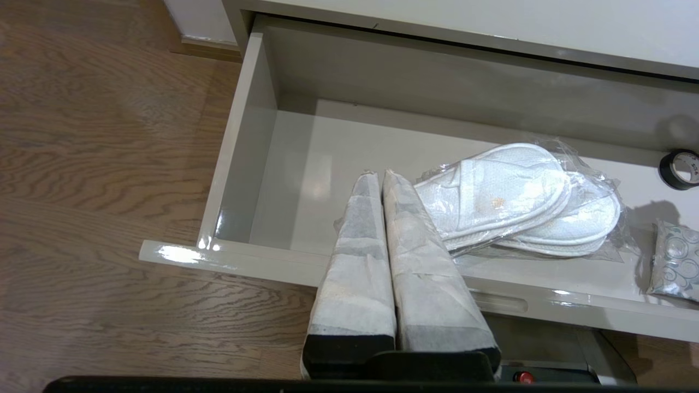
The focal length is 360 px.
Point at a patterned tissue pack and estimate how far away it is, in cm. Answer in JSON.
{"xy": [677, 262], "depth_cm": 50.6}
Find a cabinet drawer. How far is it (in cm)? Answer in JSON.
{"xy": [240, 164], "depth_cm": 44.0}
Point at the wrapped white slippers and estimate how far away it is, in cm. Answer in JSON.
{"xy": [508, 197], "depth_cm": 48.0}
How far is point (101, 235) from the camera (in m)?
0.938
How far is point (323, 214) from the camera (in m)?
0.550
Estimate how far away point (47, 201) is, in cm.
96.0
